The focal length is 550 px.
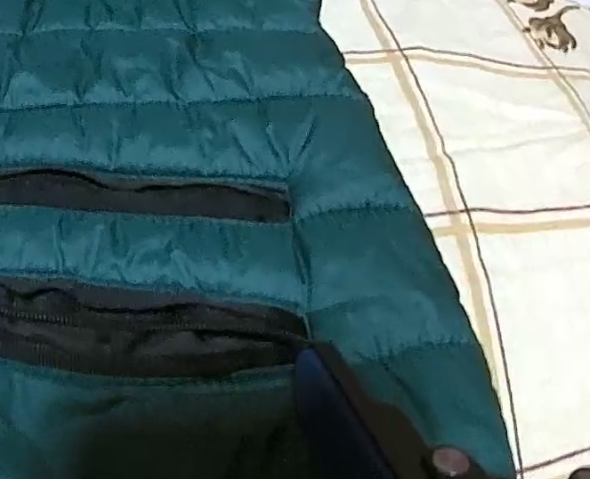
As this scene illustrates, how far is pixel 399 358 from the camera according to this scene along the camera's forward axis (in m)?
0.138

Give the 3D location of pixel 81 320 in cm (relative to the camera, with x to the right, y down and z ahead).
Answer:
(-5.3, 2.1, 12.8)

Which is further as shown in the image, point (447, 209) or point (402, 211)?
point (447, 209)

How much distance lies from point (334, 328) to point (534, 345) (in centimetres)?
8.8

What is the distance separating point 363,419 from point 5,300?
0.094 metres

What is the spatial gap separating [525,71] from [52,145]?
0.246 metres

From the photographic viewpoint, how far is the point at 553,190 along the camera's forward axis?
22.4 cm

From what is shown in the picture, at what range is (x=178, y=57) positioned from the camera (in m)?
0.192

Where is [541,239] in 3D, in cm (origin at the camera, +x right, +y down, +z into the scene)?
(10.3, 0.2, 20.7)

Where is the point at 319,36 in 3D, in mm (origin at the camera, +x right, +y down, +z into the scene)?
(14, -84, 221)

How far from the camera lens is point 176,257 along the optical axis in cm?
14.5

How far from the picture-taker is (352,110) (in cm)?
18.9

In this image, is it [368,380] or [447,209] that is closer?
[368,380]

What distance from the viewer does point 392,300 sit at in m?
0.146

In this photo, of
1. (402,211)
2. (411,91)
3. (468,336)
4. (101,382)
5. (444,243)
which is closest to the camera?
(101,382)

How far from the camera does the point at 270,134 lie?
0.581 ft

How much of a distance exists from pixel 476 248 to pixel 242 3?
14.0cm

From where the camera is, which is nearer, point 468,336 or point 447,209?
point 468,336

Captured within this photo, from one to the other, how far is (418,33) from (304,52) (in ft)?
0.316

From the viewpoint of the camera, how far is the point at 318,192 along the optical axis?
0.550 ft

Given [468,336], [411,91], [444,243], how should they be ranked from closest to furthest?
[468,336]
[444,243]
[411,91]

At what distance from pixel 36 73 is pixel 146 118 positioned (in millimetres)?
48

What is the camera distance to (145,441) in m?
0.113
